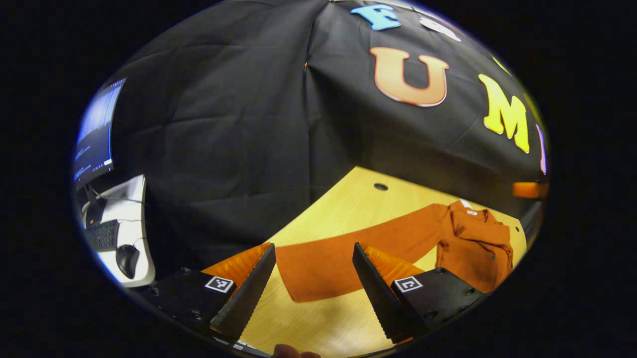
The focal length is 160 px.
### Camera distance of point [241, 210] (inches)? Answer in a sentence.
Point [241, 210] sits about 24.8 in away.

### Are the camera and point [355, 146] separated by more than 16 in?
yes

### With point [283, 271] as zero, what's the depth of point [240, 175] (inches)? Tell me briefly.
Roughly 14.3 in farther from the camera.

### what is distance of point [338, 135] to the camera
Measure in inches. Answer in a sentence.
It's 24.2 in away.

